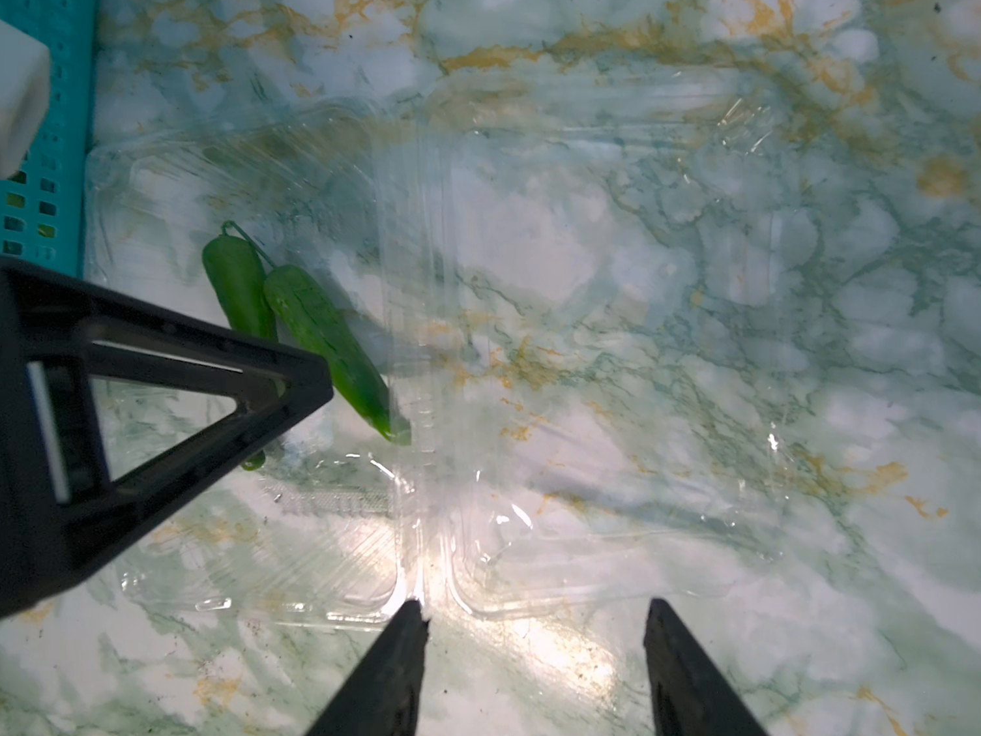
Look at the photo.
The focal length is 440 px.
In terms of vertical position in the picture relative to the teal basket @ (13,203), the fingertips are further down.
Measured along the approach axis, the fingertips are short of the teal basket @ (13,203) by 16.2 centimetres.
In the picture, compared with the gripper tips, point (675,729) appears lower.
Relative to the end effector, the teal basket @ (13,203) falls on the left.
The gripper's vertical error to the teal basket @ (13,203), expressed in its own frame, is 6.3 centimetres up.
